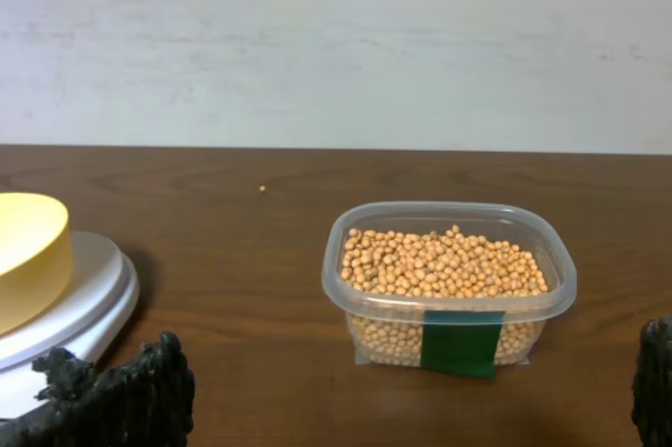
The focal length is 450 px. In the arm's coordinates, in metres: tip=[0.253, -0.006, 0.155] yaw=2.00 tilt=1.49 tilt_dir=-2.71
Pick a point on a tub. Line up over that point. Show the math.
Tub: pixel (447, 318)
Going straight down, the gripper lands: below the image
Gap right in the image ≈ 0.024 m
Gap up in the image ≈ 0.125 m
Image right, in the arm's axes = (cos(yaw), sin(yaw)) = (cos(2.00), sin(2.00)) = (-0.416, 0.909)
Image up, in the arm's axes = (-sin(yaw), cos(yaw)) = (-0.909, -0.416)
Move = gap right * image right + gap up * image up = 0.024 * (-0.416, 0.909) + 0.125 * (-0.909, -0.416) = (-0.124, -0.030) m
Goal = tip + move = (0.253, -0.006) + (-0.124, -0.030) = (0.129, -0.036) m
Length of the move = sqrt((-0.124)^2 + (-0.030)^2) = 0.128 m
Lined up already (within 0.02 m)? 0.128 >= 0.02, so no
